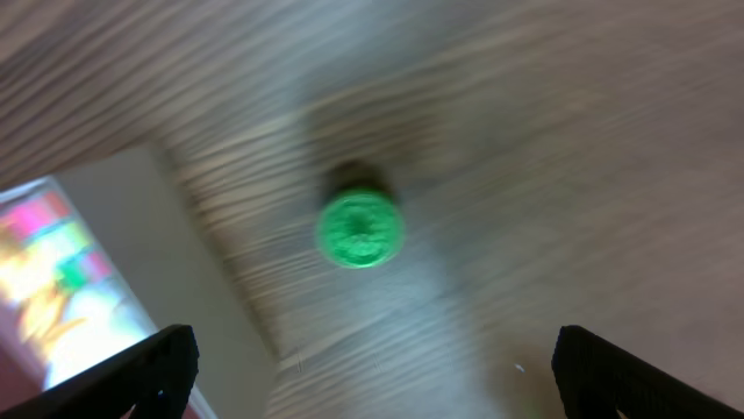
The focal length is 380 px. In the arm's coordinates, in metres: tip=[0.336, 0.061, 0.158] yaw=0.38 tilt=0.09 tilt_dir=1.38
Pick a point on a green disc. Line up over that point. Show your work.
Green disc: at (360, 225)
Going straight down, the gripper lands at: (357, 175)
Offset right in the picture ≈ 0.002 m
Offset up in the picture ≈ -0.025 m
Picture right, in the arm's axes = (cos(yaw), sin(yaw)) = (cos(0.38), sin(0.38)) = (0.929, 0.371)
Picture up, in the arm's axes = (-sin(yaw), cos(yaw)) = (-0.371, 0.929)
Move = offset right × picture right + offset up × picture up = 0.002 × (0.929, 0.371) + (-0.025) × (-0.371, 0.929) = (0.011, -0.022) m
New position = tip + move = (0.336, 0.061) + (0.011, -0.022) = (0.347, 0.039) m
Distance to move = √(0.011² + (-0.022)²) = 0.025 m
Lined up before moving (within 0.02 m)? 0.025 ≥ 0.02, so no
